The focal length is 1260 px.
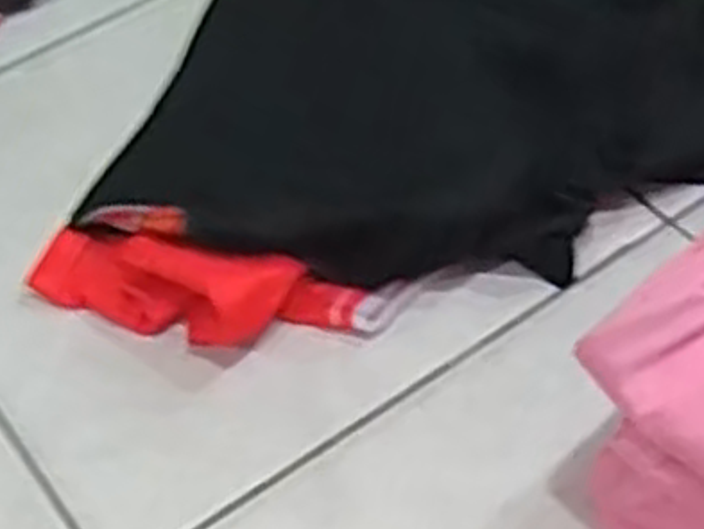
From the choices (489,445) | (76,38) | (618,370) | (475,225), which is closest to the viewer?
(618,370)

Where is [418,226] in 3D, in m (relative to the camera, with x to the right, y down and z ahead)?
(0.041, -0.023, 0.782)

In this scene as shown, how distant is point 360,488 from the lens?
0.69 m

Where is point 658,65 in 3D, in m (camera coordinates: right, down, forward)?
(0.208, -0.135, 0.854)

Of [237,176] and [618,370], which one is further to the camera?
[237,176]

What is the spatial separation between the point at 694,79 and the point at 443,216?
0.21 meters

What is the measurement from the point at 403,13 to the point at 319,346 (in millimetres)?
241

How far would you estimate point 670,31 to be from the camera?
2.876ft

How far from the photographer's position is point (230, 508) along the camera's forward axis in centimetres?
68.5

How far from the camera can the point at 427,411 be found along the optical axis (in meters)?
0.72

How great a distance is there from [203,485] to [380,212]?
205mm

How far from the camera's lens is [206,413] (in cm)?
72.5

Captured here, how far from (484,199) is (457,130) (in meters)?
0.05

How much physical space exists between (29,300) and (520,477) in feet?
1.04

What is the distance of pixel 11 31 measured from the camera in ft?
3.21

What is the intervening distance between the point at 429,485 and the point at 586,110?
281 millimetres

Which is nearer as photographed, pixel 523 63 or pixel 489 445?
pixel 489 445

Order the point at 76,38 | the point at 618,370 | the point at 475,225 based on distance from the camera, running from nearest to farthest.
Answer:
the point at 618,370
the point at 475,225
the point at 76,38

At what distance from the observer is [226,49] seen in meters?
0.89

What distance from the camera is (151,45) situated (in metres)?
0.94

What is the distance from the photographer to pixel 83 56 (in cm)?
95.8

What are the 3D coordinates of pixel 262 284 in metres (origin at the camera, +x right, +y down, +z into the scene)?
(-0.053, 0.012, 0.753)
